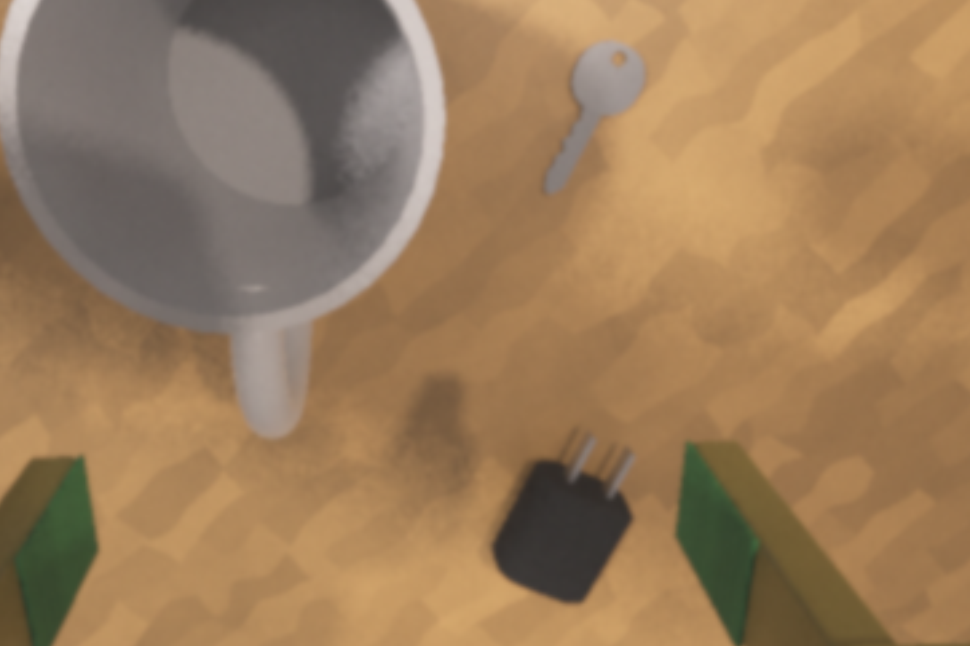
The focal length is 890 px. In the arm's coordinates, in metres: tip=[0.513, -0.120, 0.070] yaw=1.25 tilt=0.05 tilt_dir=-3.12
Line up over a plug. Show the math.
Plug: pixel (564, 526)
Where the gripper would land: (389, 263)
Offset right in the image ≈ 0.048 m
Offset up in the image ≈ -0.072 m
Image right, in the arm's axes = (cos(yaw), sin(yaw)) = (cos(1.25), sin(1.25)) = (0.315, 0.949)
Image up, in the arm's axes = (-sin(yaw), cos(yaw)) = (-0.949, 0.315)
Move = offset right × image right + offset up × image up = 0.048 × (0.315, 0.949) + (-0.072) × (-0.949, 0.315) = (0.083, 0.023) m
Target = tip + move = (0.513, -0.120) + (0.083, 0.023) = (0.596, -0.097) m
Distance to move = √(0.083² + 0.023²) = 0.086 m
Lined up already (within 0.02 m)? 0.086 ≥ 0.02, so no
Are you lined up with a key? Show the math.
Key: pixel (596, 100)
Where the gripper would land: (389, 263)
Offset right in the image ≈ 0.055 m
Offset up in the image ≈ 0.044 m
Image right, in the arm's axes = (cos(yaw), sin(yaw)) = (cos(1.25), sin(1.25)) = (0.315, 0.949)
Image up, in the arm's axes = (-sin(yaw), cos(yaw)) = (-0.949, 0.315)
Move = offset right × image right + offset up × image up = 0.055 × (0.315, 0.949) + 0.044 × (-0.949, 0.315) = (-0.024, 0.066) m
Target = tip + move = (0.513, -0.120) + (-0.024, 0.066) = (0.489, -0.054) m
Distance to move = √((-0.024)² + 0.066²) = 0.070 m
Lined up (within 0.02 m)? 0.070 ≥ 0.02, so no
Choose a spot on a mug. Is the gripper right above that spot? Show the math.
Mug: pixel (221, 116)
Where the gripper would land: (389, 263)
Offset right in the image ≈ -0.043 m
Offset up in the image ≈ 0.041 m
Image right, in the arm's axes = (cos(yaw), sin(yaw)) = (cos(1.25), sin(1.25)) = (0.315, 0.949)
Image up, in the arm's axes = (-sin(yaw), cos(yaw)) = (-0.949, 0.315)
Move = offset right × image right + offset up × image up = -0.043 × (0.315, 0.949) + 0.041 × (-0.949, 0.315) = (-0.052, -0.028) m
Target = tip + move = (0.513, -0.120) + (-0.052, -0.028) = (0.461, -0.148) m
Distance to move = √((-0.052)² + (-0.028)²) = 0.059 m
Lined up (within 0.02 m)? 0.059 ≥ 0.02, so no
